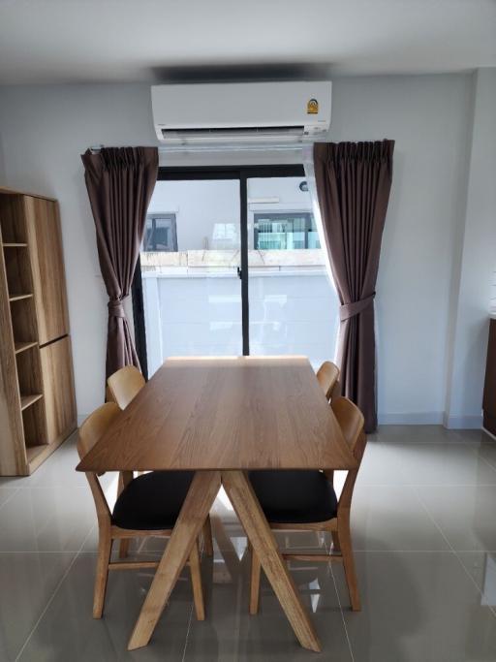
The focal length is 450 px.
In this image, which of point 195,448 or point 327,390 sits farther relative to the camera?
point 327,390

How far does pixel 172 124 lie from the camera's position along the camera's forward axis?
3021 mm

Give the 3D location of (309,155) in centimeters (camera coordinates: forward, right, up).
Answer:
(327, 45, 128)

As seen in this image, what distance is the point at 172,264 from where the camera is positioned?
365 centimetres

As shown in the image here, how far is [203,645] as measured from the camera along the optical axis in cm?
165

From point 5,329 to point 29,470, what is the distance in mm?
942

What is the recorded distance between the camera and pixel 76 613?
5.90 feet

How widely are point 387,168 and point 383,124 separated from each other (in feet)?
1.16

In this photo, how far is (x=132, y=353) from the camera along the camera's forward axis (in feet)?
11.5

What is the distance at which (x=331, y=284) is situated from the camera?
3.46m

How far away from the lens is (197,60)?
2822 millimetres

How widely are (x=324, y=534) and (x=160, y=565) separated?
1.01m

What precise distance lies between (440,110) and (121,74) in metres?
2.27

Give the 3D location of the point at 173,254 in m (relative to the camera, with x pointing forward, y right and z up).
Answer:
(3.63, -0.60, 0.62)

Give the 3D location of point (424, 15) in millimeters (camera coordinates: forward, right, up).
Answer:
(2301, 911, 1627)

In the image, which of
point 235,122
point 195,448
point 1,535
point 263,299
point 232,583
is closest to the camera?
point 195,448

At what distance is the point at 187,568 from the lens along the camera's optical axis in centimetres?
206

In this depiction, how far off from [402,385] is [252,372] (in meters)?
1.70

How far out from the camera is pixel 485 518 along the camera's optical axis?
241 cm

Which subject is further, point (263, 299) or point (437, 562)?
point (263, 299)

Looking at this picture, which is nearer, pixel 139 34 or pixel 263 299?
pixel 139 34

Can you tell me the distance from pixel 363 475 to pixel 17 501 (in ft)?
6.92

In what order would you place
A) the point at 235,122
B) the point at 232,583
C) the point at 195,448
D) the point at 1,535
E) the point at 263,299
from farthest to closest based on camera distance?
the point at 263,299
the point at 235,122
the point at 1,535
the point at 232,583
the point at 195,448
